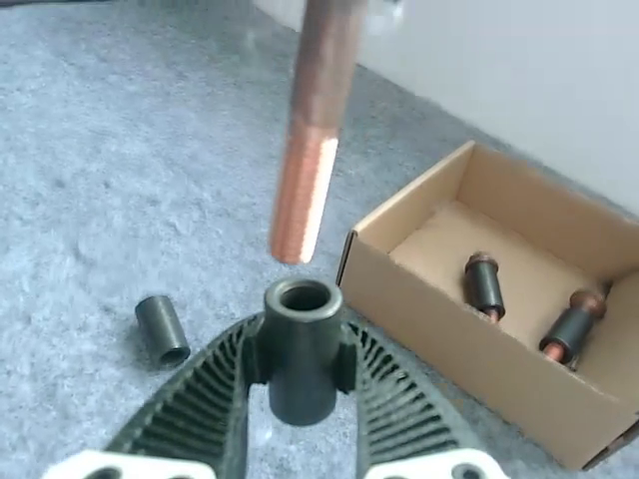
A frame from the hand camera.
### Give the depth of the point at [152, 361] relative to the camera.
21.5 centimetres.

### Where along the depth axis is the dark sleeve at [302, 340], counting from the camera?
10.2 centimetres.

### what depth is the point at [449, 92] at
47.7 centimetres.

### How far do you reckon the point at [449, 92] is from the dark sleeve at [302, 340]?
43.6 centimetres.

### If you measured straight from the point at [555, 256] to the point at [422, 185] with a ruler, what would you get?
11.3 centimetres.

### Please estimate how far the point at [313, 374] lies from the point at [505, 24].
41.5 centimetres.

